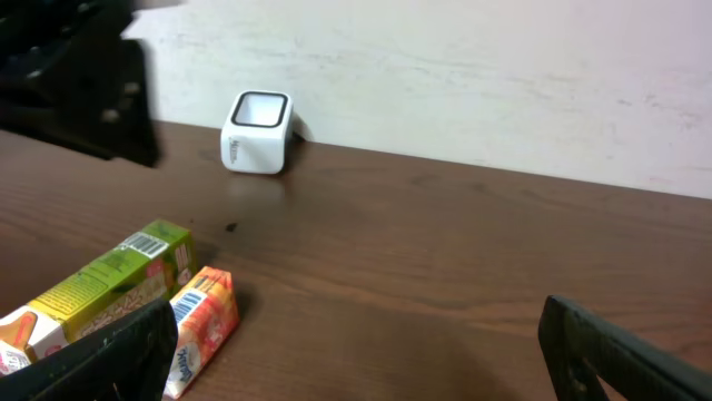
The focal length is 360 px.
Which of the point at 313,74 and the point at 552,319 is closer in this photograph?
the point at 552,319

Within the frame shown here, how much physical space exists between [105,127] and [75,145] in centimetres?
2.4

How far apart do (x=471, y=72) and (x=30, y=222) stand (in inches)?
22.68

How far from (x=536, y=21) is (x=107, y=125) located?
1.695 ft

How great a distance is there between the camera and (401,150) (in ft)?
1.98

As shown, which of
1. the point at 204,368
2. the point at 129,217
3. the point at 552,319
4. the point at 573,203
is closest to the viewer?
the point at 552,319

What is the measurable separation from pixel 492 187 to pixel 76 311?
489mm

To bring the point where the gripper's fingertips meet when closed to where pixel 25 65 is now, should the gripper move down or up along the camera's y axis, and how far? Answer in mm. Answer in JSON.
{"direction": "up", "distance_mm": 91}

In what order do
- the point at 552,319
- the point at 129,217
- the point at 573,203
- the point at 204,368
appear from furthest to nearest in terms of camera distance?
the point at 573,203
the point at 129,217
the point at 204,368
the point at 552,319

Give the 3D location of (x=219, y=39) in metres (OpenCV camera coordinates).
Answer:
(-0.212, -0.254, 0.572)

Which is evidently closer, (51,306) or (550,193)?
(51,306)

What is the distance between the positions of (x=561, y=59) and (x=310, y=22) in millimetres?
360

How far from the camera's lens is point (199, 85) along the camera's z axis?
0.62m

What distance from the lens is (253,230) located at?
399 mm

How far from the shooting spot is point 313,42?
0.55m

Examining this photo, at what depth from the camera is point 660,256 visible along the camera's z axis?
1.338 ft

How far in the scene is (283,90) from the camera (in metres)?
0.59

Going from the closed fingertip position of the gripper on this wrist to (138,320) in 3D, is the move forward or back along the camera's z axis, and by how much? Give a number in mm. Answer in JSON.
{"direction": "back", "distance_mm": 17}

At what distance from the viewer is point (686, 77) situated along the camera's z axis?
0.48 m

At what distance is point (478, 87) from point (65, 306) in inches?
21.02

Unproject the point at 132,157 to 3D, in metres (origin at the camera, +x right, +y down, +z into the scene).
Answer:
(-0.132, -0.025, 0.216)

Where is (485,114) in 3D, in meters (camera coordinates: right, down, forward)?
(0.203, -0.130, 0.551)

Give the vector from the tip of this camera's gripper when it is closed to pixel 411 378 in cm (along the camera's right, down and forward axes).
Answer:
(4.2, 9.5, 16.5)

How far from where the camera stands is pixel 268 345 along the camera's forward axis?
275 millimetres

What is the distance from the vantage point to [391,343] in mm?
284

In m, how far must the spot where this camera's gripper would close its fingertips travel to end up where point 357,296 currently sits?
0.24
